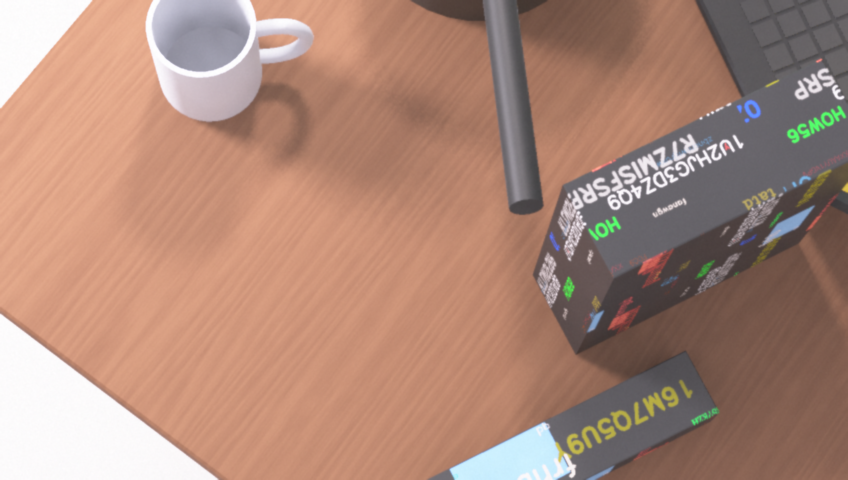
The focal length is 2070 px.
Q1. What's the distance from my viewpoint to the spot at (491, 389) (m)? Leave out the unit.
A1. 1.37

Q2. distance the box located at (694, 207) and the mug located at (213, 47)
(in m) Leave out the unit.
A2. 0.40

Q3. i need the depth for the box located at (694, 207)
(in m) Leave out the unit.
A3. 1.18

Q4. From the camera's point of view, is the mug located at (213, 47) more than 0.58 metres away? Reply YES or NO.
A4. YES.

Q5. Guess how far the spot at (419, 2) is from the lens. (in m) Leave out the unit.
A5. 1.43

Q6. How far away does the spot at (831, 399) sit from the point where this was shot (m)? Leave out the unit.
A6. 1.38

